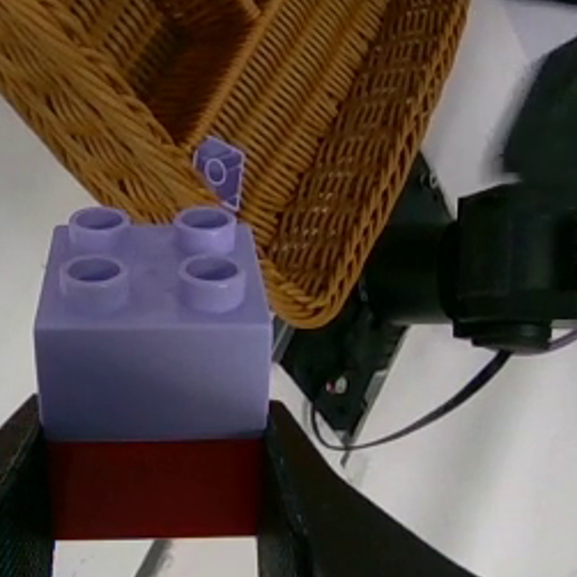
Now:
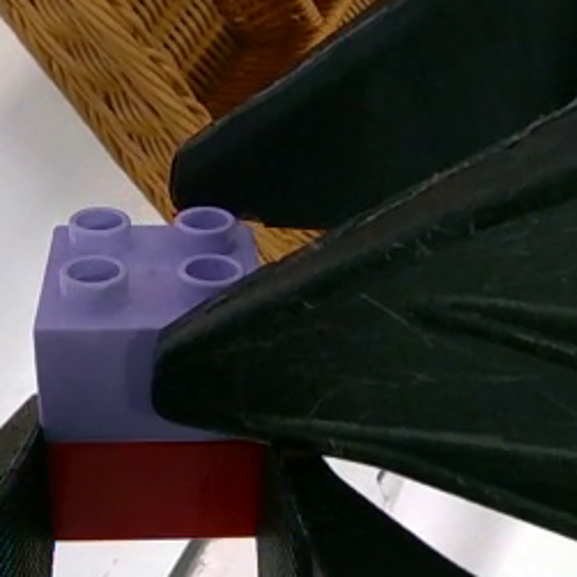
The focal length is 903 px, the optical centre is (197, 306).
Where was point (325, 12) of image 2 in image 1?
[262, 4]
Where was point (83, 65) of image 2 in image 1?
[22, 68]
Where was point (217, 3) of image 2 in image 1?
[155, 0]
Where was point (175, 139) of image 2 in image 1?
[118, 137]
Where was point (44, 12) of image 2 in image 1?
out of view
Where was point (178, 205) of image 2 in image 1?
moved
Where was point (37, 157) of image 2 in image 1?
out of view
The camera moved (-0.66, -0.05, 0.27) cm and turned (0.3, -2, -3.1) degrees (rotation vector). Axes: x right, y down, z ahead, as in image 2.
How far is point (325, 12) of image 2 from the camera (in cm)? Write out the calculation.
Match in image 1: (262, 4)
Lens distortion: small
Without the rotation = (262, 4) rotated by (-0.3, 2, 3.1) degrees = (310, 13)
Shift in x = 310 - 325 = -15 px
Pixels from centre = 310 - 197 = 113 px
Depth = (focal length * move right - pixels from centre * move ahead) / shift = (903 * (-0.66) - 113 * 0.27) / (-15) = (-595.98 - 30.51) / (-15) = -626.49 / (-15) = 41.8 cm
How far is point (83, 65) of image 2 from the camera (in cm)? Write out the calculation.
Match in image 1: (22, 68)
Lens distortion: small
Without the rotation = (22, 68) rotated by (-0.3, 2, 3.1) degrees = (68, 66)
Shift in x = 68 - 83 = -15 px
Pixels from centre = 68 - 197 = -129 px
Depth = (focal length * move right - pixels from centre * move ahead) / shift = (903 * (-0.66) - (-129) * 0.27) / (-15) = (-595.98 - (-34.83)) / (-15) = -561.15 / (-15) = 37.4 cm
